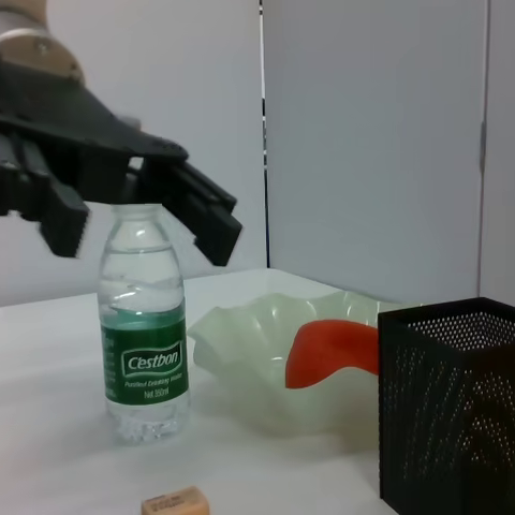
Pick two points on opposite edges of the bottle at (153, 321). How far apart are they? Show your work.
Real span ~ 5.6 cm
Endpoints: (101, 325), (184, 319)
Span in pixels = sqrt((184 - 101)**2 + (325 - 319)**2) = 83 px
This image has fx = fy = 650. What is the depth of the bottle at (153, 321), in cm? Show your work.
Depth = focal length * real span / span in pixels = 650 * 5.6 / 83 = 43.9 cm
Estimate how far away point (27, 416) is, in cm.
50.2
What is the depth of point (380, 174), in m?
0.781
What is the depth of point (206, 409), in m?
0.503
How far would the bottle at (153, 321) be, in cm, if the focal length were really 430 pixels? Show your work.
Depth = focal length * real span / span in pixels = 430 * 5.6 / 83 = 29.0 cm
